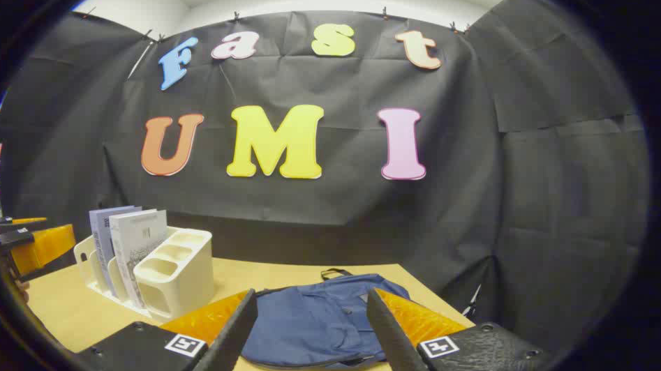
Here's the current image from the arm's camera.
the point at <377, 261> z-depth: 822 mm.
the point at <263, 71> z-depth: 806 mm.
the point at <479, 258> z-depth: 731 mm.
